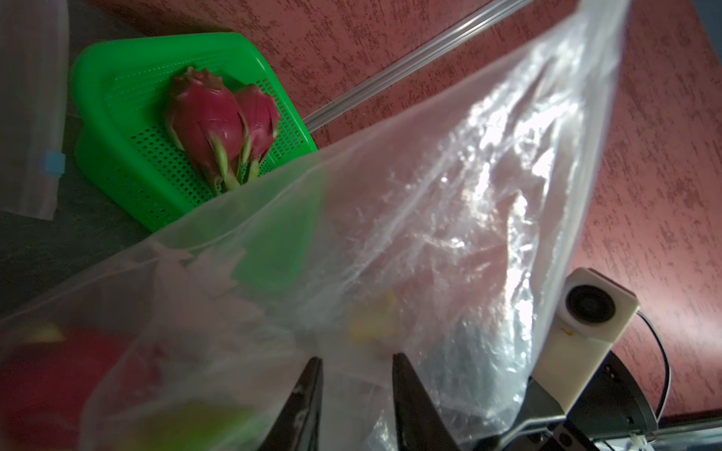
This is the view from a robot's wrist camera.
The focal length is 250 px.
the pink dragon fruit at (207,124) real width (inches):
3.4
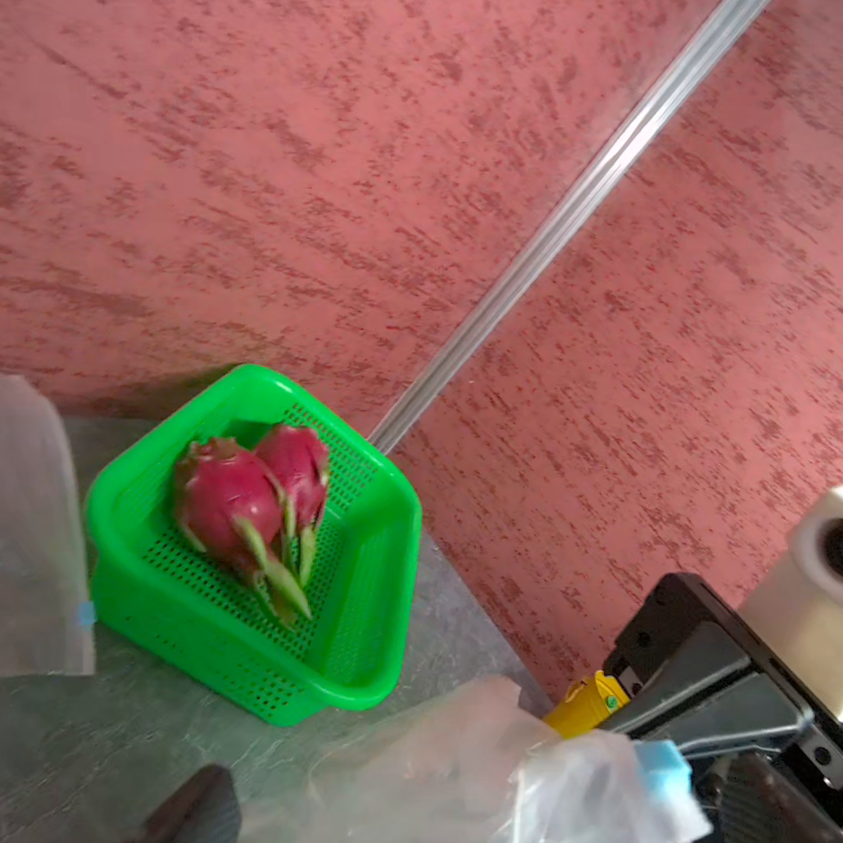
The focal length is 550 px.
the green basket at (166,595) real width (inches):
10.6
